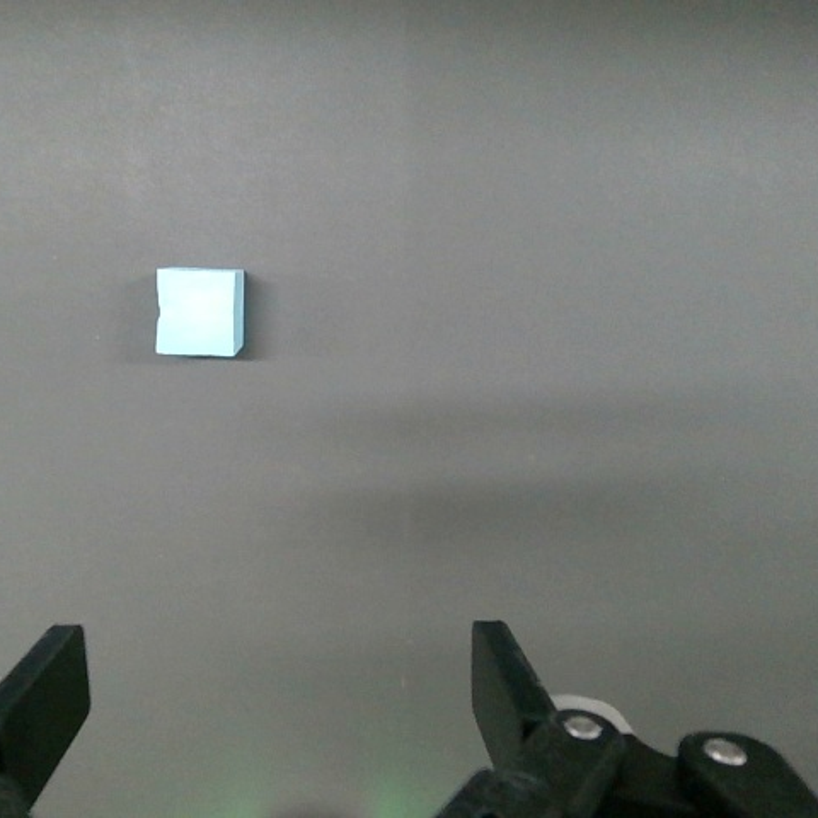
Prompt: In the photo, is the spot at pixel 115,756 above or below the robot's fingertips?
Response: below

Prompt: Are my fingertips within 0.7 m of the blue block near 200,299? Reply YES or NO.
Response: YES

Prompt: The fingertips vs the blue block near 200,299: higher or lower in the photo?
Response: lower

